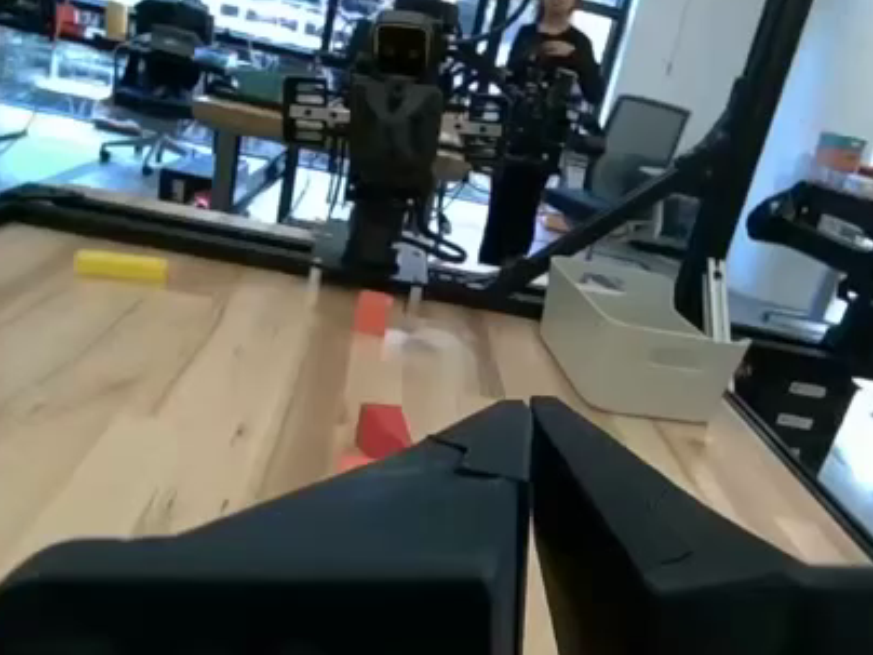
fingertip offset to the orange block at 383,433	Left 6.0 cm, down 17.3 cm, forward 29.6 cm
